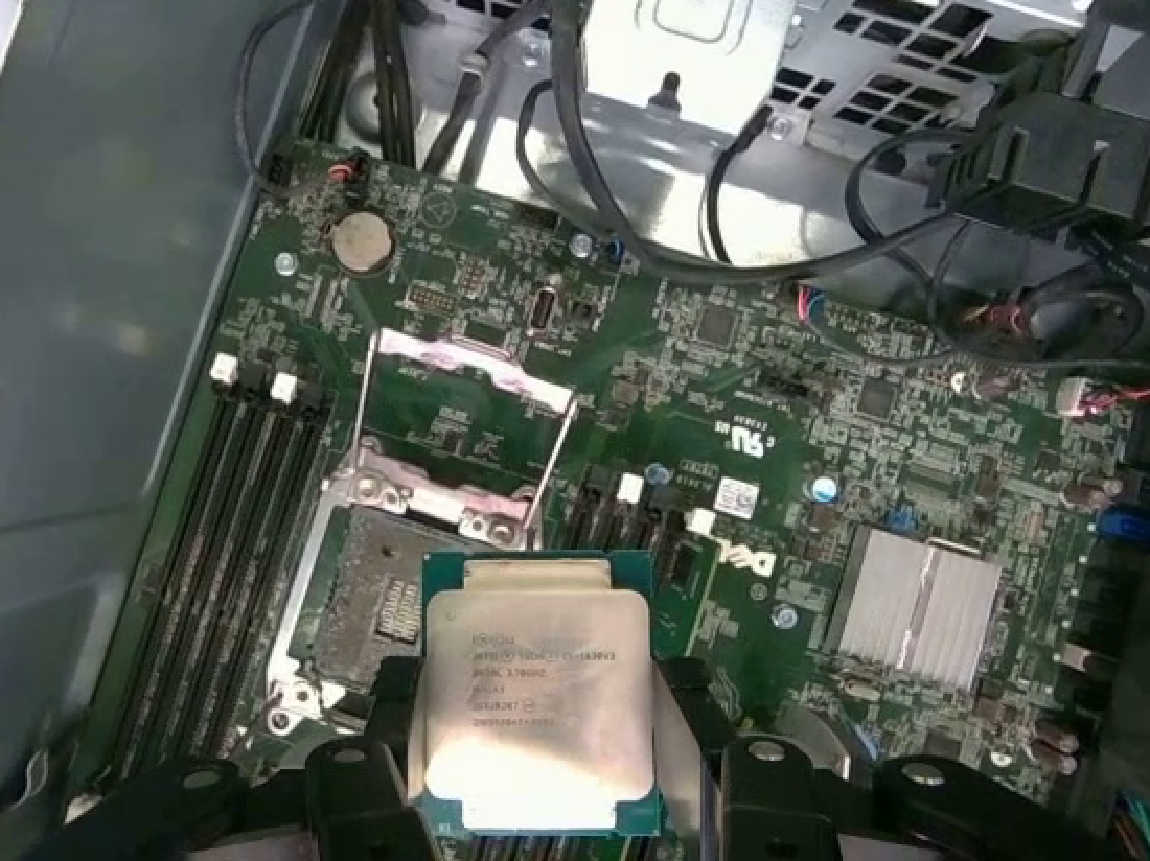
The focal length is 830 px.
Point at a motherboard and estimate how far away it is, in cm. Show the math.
Pixel: (870, 542)
Opposite edges: (174, 457), (1094, 723)
Size in pixels = sqrt((1094 - 174)^2 + (723 - 457)^2) = 958 px
Physical size: about 31.5 cm
Depth = focal length * physical size / size in pixels = 830 * 31.5 / 958 = 27.3 cm
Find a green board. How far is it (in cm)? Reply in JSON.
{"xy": [709, 385], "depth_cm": 27.9}
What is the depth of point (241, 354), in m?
0.283
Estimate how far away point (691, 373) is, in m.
0.279
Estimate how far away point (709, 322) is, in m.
0.280
